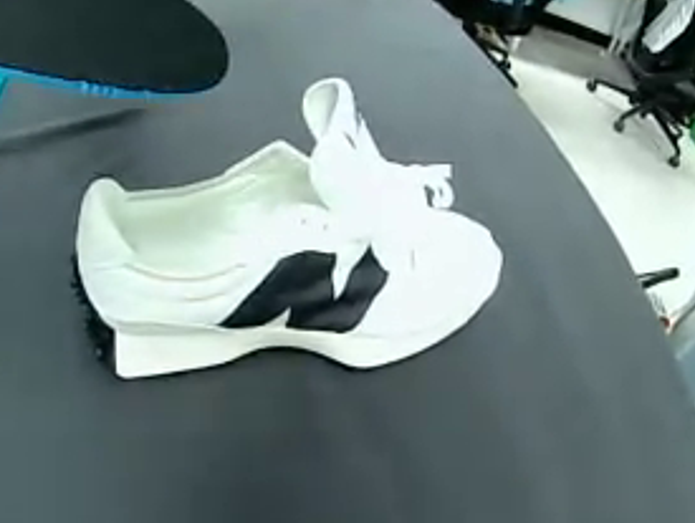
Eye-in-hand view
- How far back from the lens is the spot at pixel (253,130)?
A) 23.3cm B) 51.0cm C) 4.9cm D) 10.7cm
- B
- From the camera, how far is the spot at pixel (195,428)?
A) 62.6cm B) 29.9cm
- B
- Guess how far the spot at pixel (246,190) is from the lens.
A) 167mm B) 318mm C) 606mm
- B
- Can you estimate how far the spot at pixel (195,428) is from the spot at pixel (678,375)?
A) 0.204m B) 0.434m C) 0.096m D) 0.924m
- B
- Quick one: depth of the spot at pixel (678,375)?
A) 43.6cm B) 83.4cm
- A
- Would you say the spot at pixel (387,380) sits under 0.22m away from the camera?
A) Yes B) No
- B
